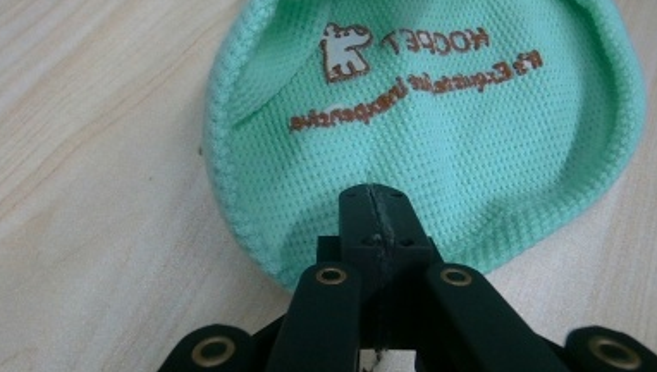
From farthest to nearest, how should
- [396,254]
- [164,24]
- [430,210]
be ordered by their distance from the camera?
[164,24]
[430,210]
[396,254]

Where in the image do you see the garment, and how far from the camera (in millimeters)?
(420, 116), 123 millimeters

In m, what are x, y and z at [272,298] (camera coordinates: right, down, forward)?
(-0.015, 0.031, 0.102)

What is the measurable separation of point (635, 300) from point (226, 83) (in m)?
0.138

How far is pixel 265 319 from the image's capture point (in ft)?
0.339

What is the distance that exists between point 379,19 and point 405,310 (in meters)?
0.105

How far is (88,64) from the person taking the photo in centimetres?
12.5

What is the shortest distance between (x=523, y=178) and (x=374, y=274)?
7.7cm

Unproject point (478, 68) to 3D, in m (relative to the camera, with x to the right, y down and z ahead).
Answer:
(0.055, -0.043, 0.135)

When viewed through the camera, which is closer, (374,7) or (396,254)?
(396,254)

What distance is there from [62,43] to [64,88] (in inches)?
0.69

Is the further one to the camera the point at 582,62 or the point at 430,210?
the point at 582,62

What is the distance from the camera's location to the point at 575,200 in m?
0.120

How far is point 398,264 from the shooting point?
0.242 ft

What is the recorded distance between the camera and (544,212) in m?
0.117

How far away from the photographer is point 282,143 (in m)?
0.112

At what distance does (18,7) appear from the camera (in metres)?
0.130

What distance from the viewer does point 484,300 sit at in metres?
0.061
